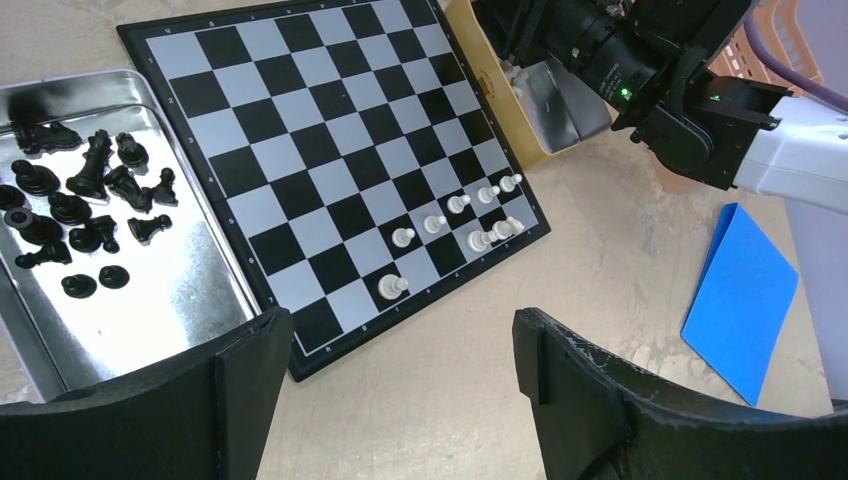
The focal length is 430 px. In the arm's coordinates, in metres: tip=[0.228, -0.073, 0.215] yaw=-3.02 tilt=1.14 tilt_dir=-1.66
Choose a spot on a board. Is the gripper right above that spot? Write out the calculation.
Board: pixel (331, 117)
Going straight down, the gripper lands at: (303, 338)
Gap right in the image: about 0.005 m
Gap up in the image: about 0.179 m
Image right, in the arm's axes = (cos(yaw), sin(yaw)) = (cos(-3.02), sin(-3.02)) = (-0.993, -0.121)
Image up, in the arm's axes = (-sin(yaw), cos(yaw)) = (0.121, -0.993)
Move = gap right * image right + gap up * image up = 0.005 * (-0.993, -0.121) + 0.179 * (0.121, -0.993) = (0.017, -0.178) m
New position = tip + move = (0.228, -0.073) + (0.017, -0.178) = (0.245, -0.251) m
Distance to move = sqrt(0.017^2 + (-0.178)^2) = 0.179 m
Lined up (within 0.02 m)? 0.179 >= 0.02, so no
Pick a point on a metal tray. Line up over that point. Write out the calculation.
Metal tray: pixel (86, 340)
Going straight down, the gripper lands at: (303, 338)
Gap right in the image: about -0.135 m
Gap up in the image: about -0.005 m
Image right, in the arm's axes = (cos(yaw), sin(yaw)) = (cos(-3.02), sin(-3.02)) = (-0.993, -0.121)
Image up, in the arm's axes = (-sin(yaw), cos(yaw)) = (0.121, -0.993)
Move = gap right * image right + gap up * image up = -0.135 * (-0.993, -0.121) + (-0.005) * (0.121, -0.993) = (0.133, 0.021) m
New position = tip + move = (0.228, -0.073) + (0.133, 0.021) = (0.361, -0.052) m
Distance to move = sqrt(0.133^2 + 0.021^2) = 0.135 m
Lined up already (within 0.02 m)? 0.135 >= 0.02, so no
